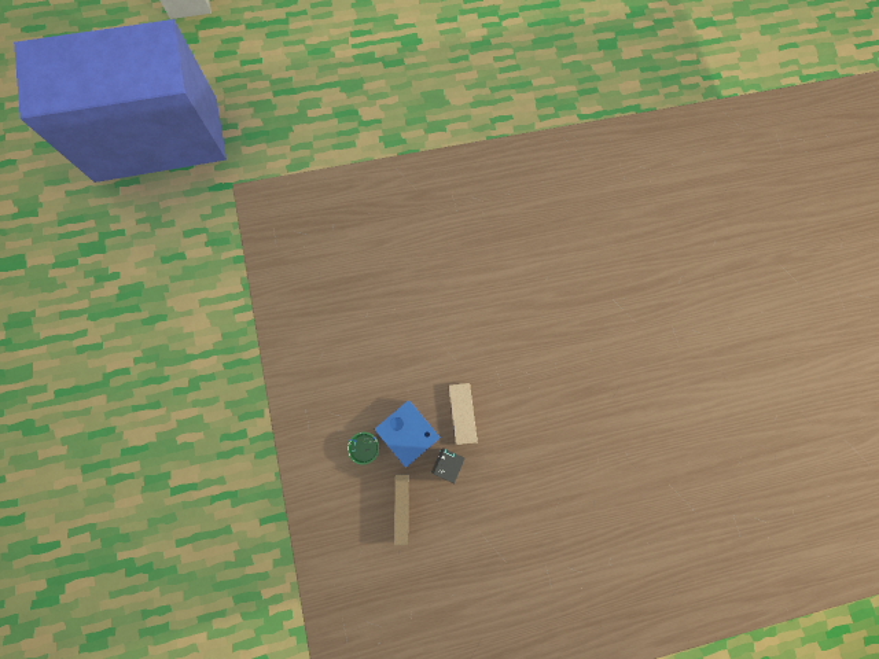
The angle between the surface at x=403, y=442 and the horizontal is 0 degrees.
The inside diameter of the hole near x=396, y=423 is 22 mm.
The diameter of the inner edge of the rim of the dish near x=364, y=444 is 46 mm.
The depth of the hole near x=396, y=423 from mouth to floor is 6 mm.
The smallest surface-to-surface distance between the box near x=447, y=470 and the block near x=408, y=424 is 15 mm.
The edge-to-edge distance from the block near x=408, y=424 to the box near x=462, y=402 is 25 mm.
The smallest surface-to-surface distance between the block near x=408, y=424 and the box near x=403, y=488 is 11 mm.
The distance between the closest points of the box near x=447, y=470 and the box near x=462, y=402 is 15 mm.
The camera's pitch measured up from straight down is 13 degrees.
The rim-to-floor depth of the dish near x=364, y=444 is 19 mm.
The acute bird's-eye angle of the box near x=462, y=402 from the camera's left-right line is 83 degrees.
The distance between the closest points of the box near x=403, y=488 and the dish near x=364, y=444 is 41 mm.
